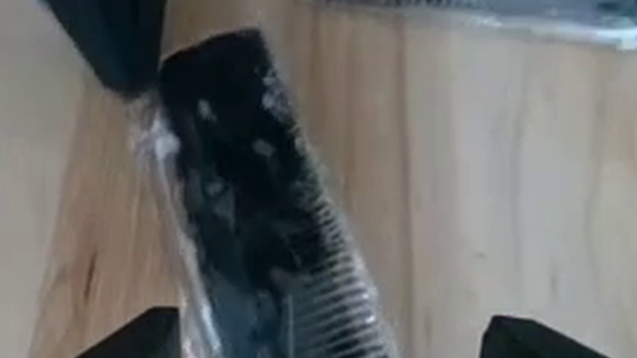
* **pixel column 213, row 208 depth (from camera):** 16.5 cm
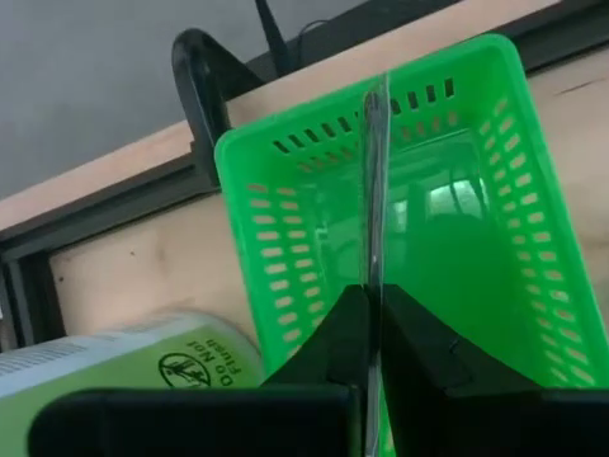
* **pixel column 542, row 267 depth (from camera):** 14.0 cm
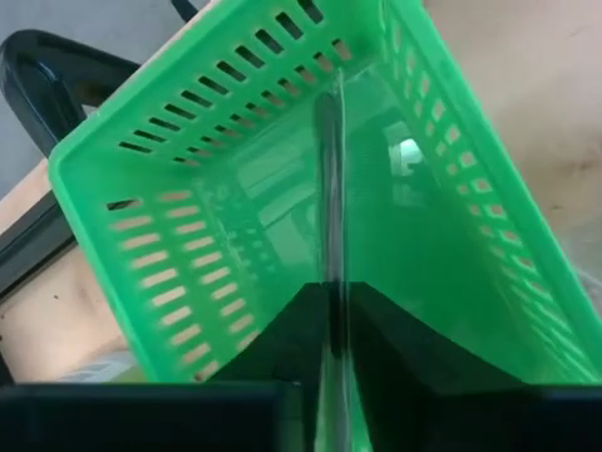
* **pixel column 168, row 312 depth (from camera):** 13.3 cm
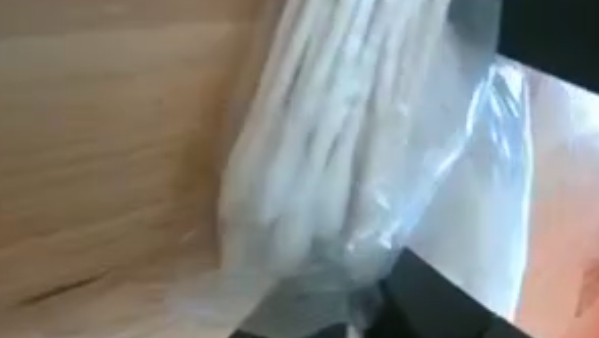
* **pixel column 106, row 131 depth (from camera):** 8.4 cm
